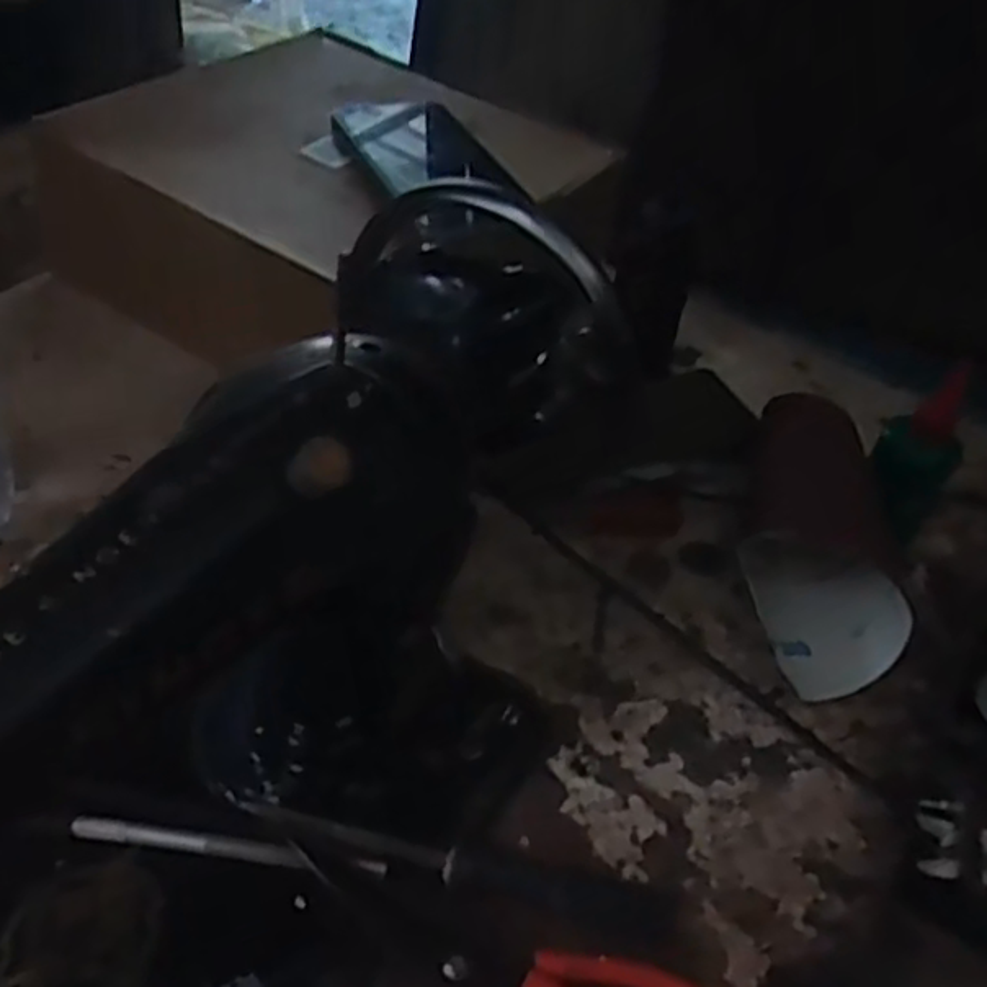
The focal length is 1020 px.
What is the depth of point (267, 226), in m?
0.595
